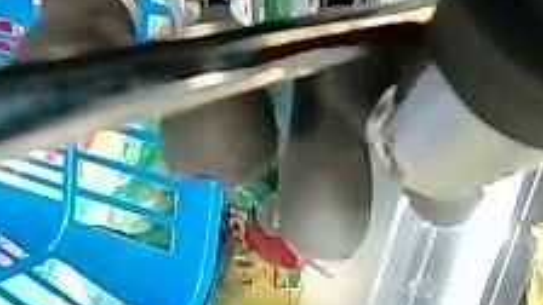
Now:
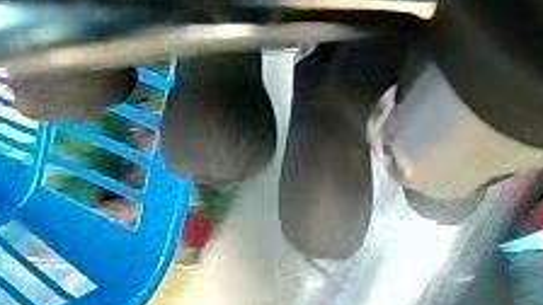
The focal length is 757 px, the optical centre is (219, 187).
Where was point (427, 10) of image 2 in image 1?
on the gripper
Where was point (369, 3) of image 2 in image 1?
on the gripper
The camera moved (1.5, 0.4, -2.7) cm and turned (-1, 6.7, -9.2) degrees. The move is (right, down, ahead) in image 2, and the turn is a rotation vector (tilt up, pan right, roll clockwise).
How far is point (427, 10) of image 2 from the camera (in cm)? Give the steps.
In image 1: it moves with the camera, so can't triangulate
Depth ≈ 11.1 cm
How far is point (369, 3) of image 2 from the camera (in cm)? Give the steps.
In image 1: it moves with the camera, so can't triangulate
Depth ≈ 10.7 cm
